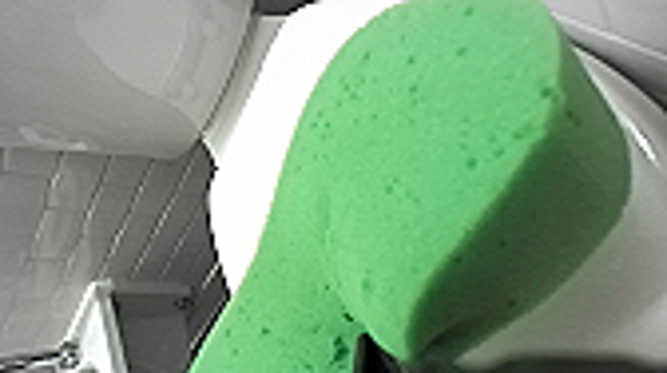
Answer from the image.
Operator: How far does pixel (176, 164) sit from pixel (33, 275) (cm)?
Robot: Around 42 cm, point to point.
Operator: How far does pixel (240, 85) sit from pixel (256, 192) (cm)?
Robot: Around 18 cm, point to point.
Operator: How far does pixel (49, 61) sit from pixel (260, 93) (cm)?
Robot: Around 26 cm, point to point.
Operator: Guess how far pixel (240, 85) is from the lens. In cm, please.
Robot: 52 cm from the camera.
